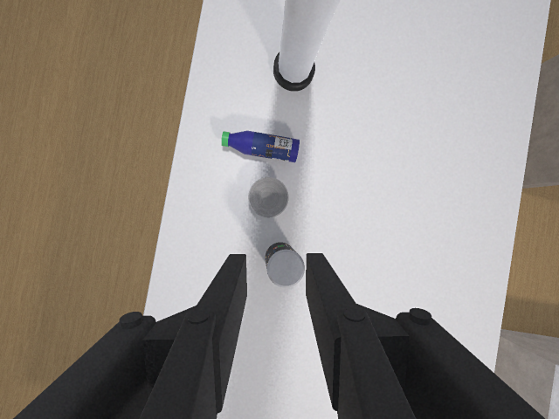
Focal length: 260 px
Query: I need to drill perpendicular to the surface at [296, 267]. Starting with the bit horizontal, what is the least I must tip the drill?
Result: 90°
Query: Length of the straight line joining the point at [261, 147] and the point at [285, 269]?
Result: 10 inches
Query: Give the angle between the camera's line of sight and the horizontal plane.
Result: 85°
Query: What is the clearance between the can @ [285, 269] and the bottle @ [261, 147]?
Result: 7 inches
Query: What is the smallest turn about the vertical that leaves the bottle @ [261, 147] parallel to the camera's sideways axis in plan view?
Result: 9°
